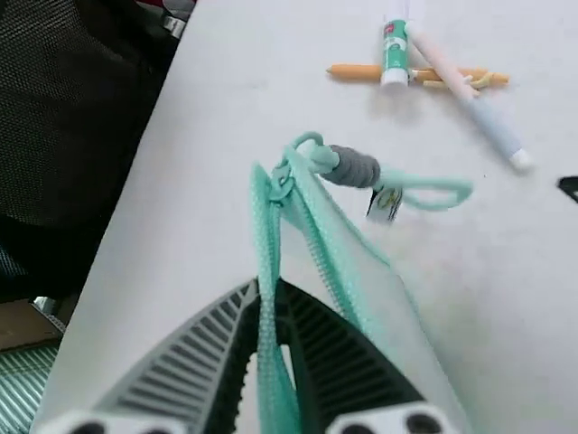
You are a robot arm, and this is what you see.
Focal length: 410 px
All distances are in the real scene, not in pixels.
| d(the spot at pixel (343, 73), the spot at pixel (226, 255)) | 0.21 m |
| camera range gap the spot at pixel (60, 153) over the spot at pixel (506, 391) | 0.15 m |
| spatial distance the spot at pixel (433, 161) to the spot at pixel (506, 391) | 0.17 m |
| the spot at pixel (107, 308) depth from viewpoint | 0.48 m |
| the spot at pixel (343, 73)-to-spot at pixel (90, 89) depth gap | 0.07 m |
